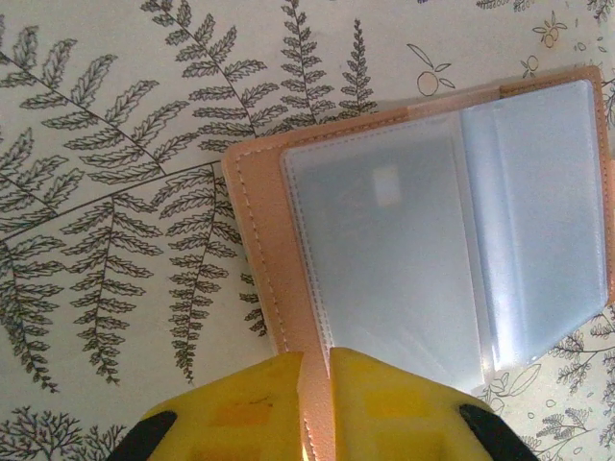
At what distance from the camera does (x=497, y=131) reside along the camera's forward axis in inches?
4.99

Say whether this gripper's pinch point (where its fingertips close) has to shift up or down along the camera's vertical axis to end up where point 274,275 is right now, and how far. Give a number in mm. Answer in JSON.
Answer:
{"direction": "up", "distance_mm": 22}

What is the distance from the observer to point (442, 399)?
0.07 m

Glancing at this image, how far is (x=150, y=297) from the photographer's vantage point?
92mm

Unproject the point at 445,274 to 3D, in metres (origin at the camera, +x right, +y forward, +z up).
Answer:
(0.044, 0.123, -0.014)

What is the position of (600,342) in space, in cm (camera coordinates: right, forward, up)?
(13.8, 17.6, -5.3)

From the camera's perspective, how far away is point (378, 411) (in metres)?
0.07

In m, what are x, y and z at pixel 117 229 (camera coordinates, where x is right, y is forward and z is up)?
(-0.046, 0.088, 0.000)

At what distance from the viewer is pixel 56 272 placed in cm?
8.4

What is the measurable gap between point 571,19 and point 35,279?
20.0 centimetres

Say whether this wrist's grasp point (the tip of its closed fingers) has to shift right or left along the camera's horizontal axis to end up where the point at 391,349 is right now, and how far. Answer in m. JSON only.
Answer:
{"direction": "right", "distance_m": 0.024}

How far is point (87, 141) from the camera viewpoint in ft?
0.28

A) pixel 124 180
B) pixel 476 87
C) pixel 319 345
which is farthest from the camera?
pixel 476 87

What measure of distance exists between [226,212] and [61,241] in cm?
3.8

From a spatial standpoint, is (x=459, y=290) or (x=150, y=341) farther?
(x=459, y=290)

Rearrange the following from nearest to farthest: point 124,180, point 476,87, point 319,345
point 124,180
point 319,345
point 476,87

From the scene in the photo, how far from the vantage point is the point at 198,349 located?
99 millimetres

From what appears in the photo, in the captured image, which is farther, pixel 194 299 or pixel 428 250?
pixel 428 250

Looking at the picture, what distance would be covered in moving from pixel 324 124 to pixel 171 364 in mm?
77

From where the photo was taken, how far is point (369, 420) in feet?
0.20

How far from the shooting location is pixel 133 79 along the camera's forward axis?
86 mm

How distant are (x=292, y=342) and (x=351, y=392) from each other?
1.54 inches

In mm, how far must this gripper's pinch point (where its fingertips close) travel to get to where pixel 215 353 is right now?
28

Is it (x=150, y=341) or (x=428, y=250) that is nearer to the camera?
(x=150, y=341)

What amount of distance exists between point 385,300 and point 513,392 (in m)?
0.09

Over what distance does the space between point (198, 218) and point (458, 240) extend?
0.273 ft

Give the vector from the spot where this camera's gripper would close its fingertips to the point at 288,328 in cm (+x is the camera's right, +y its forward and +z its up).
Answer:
(-0.8, 1.2, 0.7)
